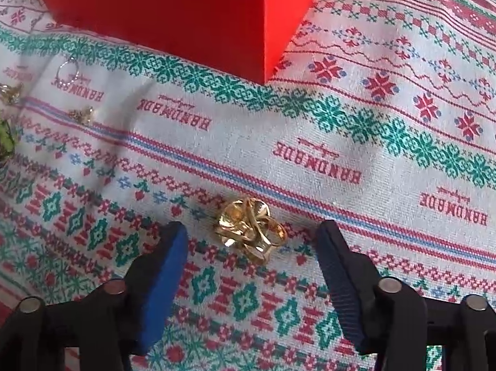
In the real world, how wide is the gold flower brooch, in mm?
28 millimetres
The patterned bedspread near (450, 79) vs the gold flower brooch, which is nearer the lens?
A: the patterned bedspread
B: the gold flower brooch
B
